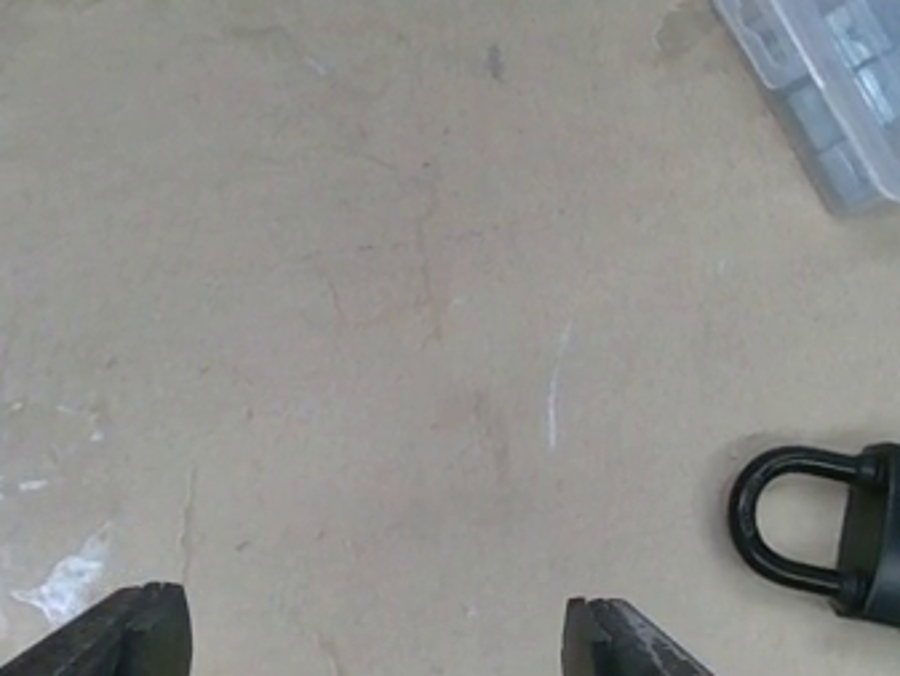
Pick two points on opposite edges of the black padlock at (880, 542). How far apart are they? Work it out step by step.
Actual size ≈ 5.0 cm
Opposite edges: (866, 618), (898, 448)
Size in the image = sqrt((898 - 866)^2 + (618 - 448)^2) = 173 px
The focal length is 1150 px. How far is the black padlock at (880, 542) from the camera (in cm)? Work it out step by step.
Distance = focal length * actual size / size in the image = 1150 * 5.0 / 173 = 33.2 cm
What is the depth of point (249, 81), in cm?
32.6
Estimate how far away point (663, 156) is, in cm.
34.9
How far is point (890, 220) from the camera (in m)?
0.362
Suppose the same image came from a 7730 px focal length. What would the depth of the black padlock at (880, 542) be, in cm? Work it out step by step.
Distance = focal length * actual size / size in the image = 7730 * 5.0 / 173 = 223.4 cm
